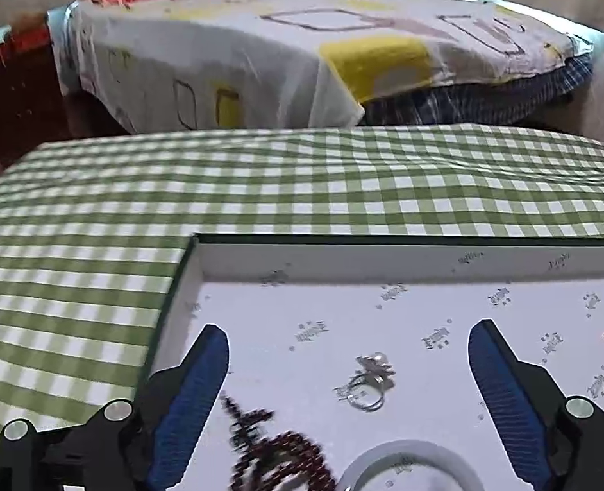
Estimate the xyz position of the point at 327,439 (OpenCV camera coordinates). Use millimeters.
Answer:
(10, 94, 173)

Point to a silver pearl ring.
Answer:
(367, 384)

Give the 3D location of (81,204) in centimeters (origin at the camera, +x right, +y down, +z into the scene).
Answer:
(-20.9, -3.6, 32.8)

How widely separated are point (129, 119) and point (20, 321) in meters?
1.073

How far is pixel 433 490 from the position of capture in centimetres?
14.9

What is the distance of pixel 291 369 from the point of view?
0.670ft

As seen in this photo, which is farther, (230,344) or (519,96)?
(519,96)

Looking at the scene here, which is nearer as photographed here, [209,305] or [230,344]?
[230,344]

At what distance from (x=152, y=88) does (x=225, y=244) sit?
829 millimetres

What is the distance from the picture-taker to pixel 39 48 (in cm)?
140.6

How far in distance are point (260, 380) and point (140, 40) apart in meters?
0.994

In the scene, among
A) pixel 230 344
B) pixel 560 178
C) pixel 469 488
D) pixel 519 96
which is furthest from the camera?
pixel 519 96

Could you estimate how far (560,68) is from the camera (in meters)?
1.007

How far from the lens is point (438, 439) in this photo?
0.168m

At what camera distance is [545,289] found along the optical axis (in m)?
0.235

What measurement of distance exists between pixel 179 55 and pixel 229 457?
0.770 meters

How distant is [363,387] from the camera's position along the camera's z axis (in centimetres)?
19.4

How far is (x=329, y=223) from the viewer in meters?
0.299
